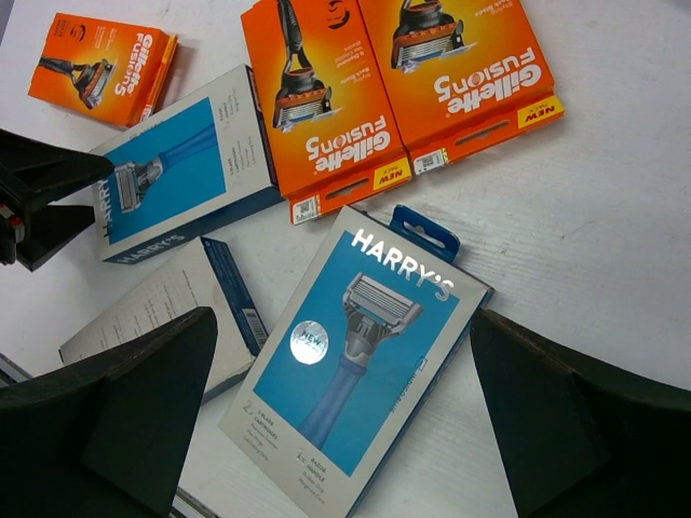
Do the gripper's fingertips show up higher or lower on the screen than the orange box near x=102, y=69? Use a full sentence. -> In the photo, the gripper's fingertips appear lower than the orange box near x=102, y=69.
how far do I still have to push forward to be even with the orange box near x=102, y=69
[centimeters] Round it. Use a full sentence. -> Ignoring sideways offset, the orange box near x=102, y=69 is ahead of the fingertips along the approach axis by 34 cm.
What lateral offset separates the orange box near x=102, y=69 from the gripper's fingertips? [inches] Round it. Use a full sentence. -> The lateral offset of the orange box near x=102, y=69 from the gripper fingertips is 10 in left.
